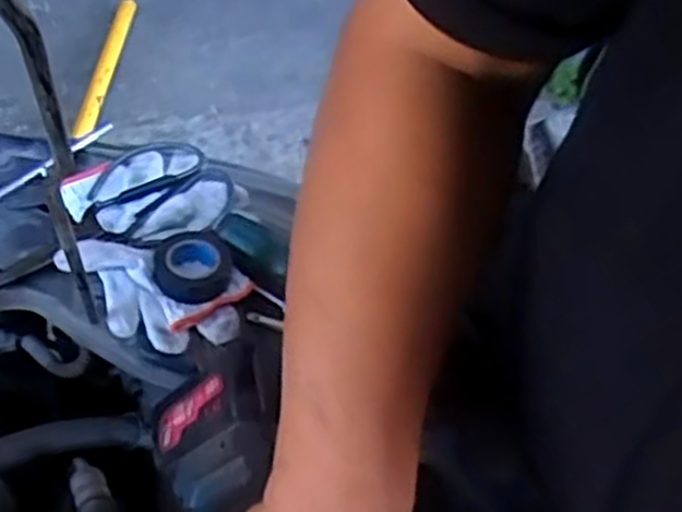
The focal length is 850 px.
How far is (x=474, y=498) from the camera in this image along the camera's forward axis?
1.888 ft

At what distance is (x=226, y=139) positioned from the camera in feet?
5.277

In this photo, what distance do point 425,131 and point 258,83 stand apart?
4.468ft

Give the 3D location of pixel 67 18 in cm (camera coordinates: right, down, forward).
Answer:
(-54.3, -47.2, 163.1)

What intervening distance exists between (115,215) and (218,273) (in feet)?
0.331

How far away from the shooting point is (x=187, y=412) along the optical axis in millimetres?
476

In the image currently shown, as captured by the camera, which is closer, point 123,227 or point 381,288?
point 381,288

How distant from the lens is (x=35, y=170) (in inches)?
25.49

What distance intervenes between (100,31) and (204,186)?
113.2cm

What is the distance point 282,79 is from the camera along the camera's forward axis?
1.666m

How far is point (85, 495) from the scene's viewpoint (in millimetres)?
501

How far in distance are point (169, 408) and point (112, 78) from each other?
3.781 feet

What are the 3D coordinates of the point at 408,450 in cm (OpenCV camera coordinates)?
(2.6, 8.1, 36.8)

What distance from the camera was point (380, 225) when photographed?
34.7 centimetres

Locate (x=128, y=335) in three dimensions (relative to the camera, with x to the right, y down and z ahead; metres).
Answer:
(-0.147, 0.055, 0.570)

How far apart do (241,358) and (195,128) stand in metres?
1.205

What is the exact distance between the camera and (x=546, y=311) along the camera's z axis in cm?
33.7

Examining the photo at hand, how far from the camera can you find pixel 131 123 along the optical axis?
156.2cm

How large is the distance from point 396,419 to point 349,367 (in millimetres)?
30
